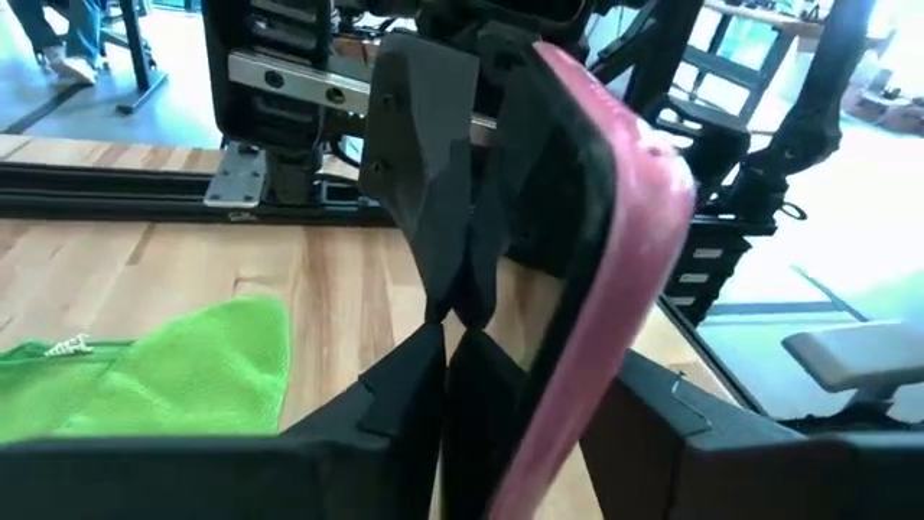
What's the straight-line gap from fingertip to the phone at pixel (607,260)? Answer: 5.7 cm
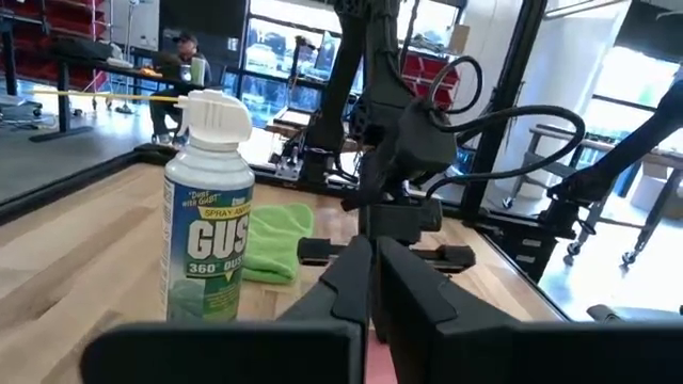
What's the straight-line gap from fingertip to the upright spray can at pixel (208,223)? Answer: 13.9 cm
